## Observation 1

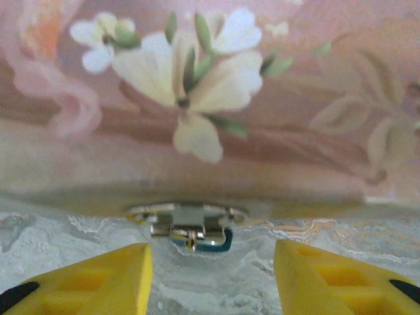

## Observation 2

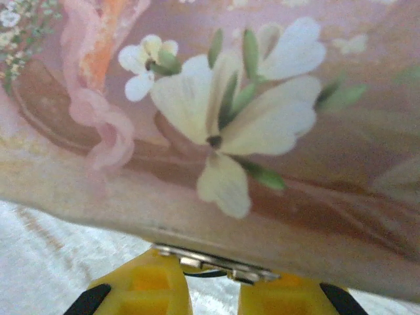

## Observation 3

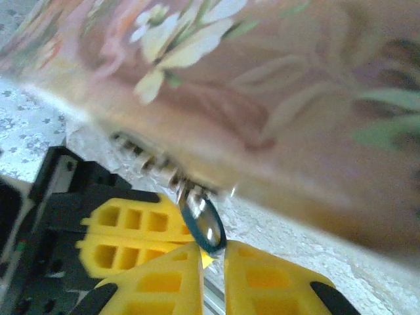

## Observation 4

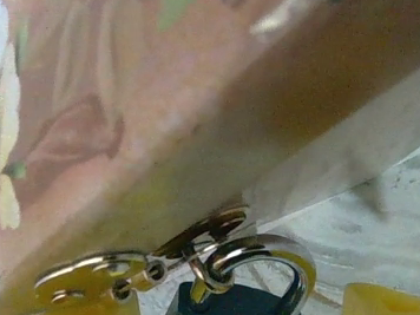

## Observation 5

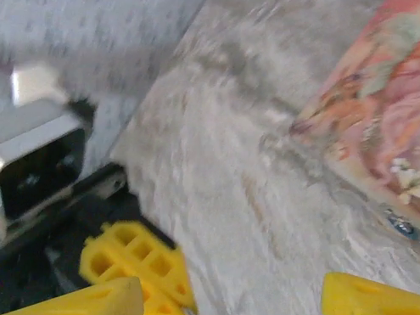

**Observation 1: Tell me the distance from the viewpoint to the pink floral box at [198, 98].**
~4 cm.

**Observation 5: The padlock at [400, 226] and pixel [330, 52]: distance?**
~25 cm.

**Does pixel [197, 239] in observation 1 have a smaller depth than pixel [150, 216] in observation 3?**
Yes.

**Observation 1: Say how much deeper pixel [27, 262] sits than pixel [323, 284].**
~5 cm.

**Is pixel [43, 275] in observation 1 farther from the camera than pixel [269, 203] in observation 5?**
No.

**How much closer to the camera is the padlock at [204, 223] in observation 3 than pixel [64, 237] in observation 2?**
8 cm.

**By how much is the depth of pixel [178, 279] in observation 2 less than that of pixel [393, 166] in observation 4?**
5 cm.

